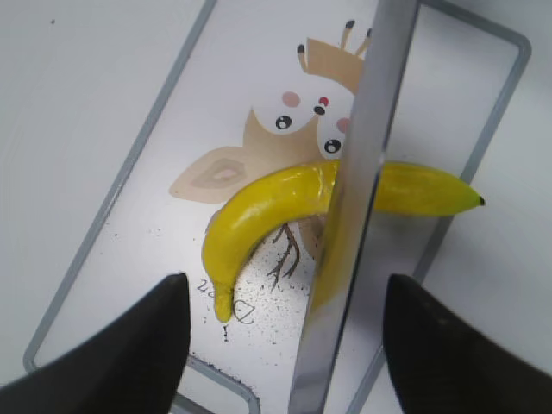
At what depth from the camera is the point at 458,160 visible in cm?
29.2

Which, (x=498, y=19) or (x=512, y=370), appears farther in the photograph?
(x=498, y=19)

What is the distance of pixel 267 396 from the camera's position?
289mm

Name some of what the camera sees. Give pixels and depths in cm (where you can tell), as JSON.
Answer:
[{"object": "blade", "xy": [362, 172]}, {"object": "banana", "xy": [267, 203], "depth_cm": 26.4}]

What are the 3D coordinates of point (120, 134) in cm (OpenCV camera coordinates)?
(-11.6, -4.3, 31.0)

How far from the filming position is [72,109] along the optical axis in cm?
31.4

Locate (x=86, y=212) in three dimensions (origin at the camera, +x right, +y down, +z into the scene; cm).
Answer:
(-13.9, 1.3, 30.8)

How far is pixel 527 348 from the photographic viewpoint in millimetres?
286

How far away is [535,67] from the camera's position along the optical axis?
0.291m

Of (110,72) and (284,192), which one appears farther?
(110,72)

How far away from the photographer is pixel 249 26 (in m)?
0.304

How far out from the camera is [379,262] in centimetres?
29.0

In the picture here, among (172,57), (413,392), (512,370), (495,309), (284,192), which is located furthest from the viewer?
(172,57)

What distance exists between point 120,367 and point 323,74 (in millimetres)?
259

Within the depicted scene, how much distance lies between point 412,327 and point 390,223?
200mm

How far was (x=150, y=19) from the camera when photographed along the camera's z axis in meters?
0.313

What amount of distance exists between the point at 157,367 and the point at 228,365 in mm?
213

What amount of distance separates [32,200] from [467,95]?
0.319 meters
